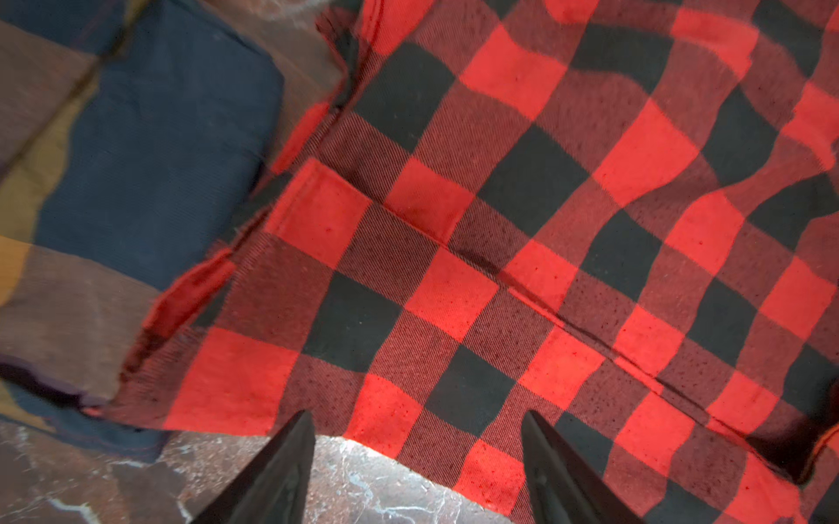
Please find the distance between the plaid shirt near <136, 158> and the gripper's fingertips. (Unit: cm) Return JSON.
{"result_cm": 14.7}
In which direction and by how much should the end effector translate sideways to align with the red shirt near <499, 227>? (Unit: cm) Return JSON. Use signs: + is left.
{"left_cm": -4.4}
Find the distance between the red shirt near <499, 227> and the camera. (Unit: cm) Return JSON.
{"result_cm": 15.4}
